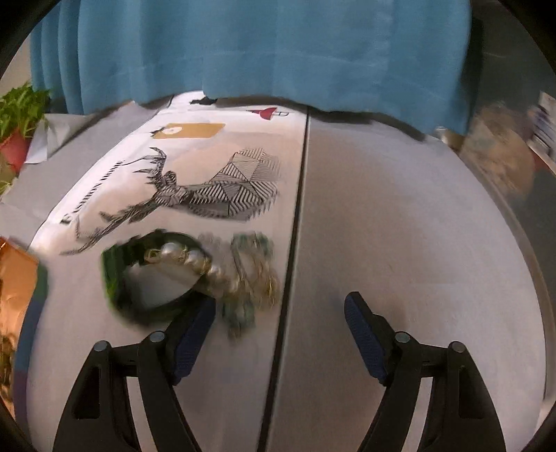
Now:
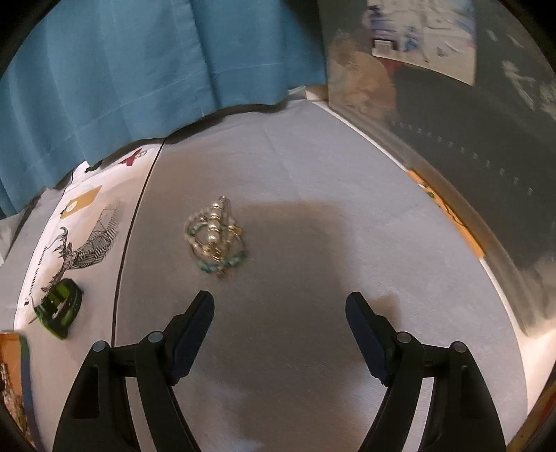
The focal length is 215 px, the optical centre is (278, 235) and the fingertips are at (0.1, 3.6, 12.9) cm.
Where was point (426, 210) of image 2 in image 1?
[529, 290]
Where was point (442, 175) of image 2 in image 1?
[540, 265]
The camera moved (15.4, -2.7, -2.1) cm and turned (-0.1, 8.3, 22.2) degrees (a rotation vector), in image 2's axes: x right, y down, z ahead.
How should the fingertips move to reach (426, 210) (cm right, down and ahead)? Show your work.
In image 1: (529, 290)
Lens distortion: too large to triangulate
Depth: about 18.2 cm
Right of the camera: about 15.3 cm
Down from the camera: about -2.5 cm
Offset = (right, down, depth) - fingertips = (15.3, -2.5, 18.2) - (0.1, 3.6, 12.9) = (15.2, -6.1, 5.3) cm
Is that point where the fingertips would close? no
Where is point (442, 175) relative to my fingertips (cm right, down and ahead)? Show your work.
In image 1: (540, 265)
Lens distortion: too large to triangulate
Depth: about 19.0 cm
Right of the camera: about 19.1 cm
Down from the camera: about -7.0 cm
Offset = (right, down, depth) - fingertips = (19.1, -7.0, 19.0) - (0.1, 3.6, 12.9) = (19.0, -10.6, 6.1) cm
Is that point where the fingertips would close? no
